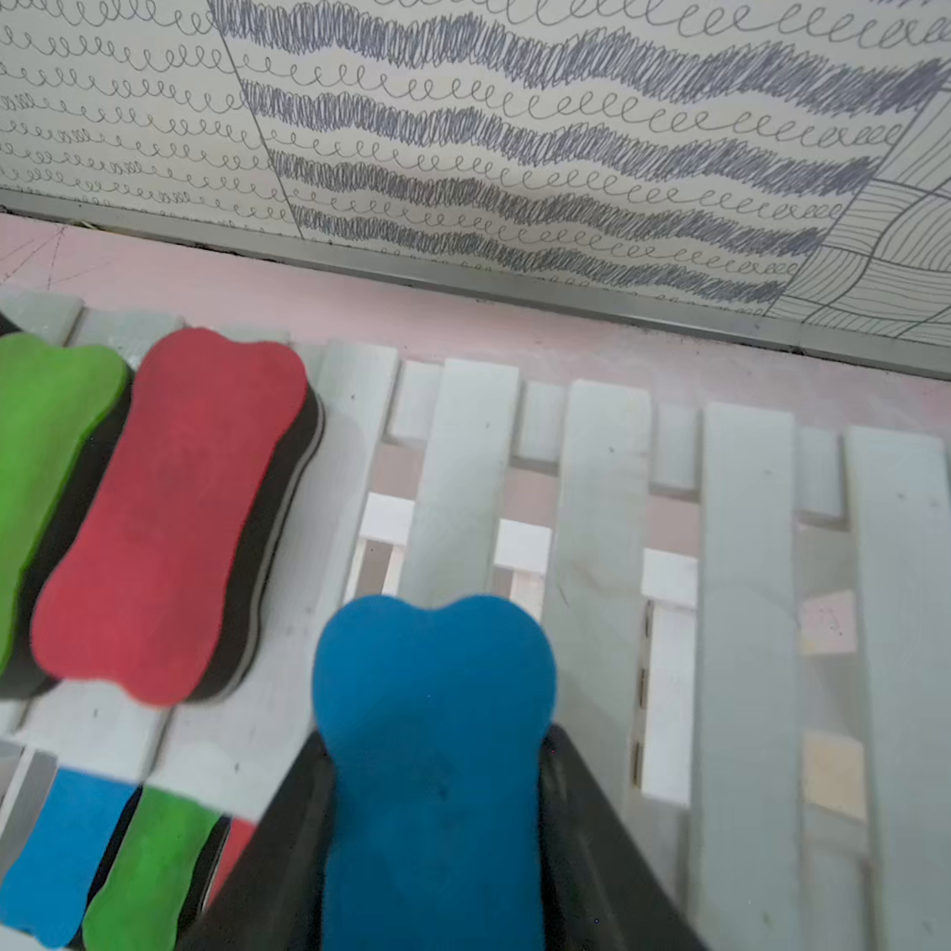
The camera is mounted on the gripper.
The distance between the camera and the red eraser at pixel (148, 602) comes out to eleven centimetres.
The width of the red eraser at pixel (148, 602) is four centimetres.
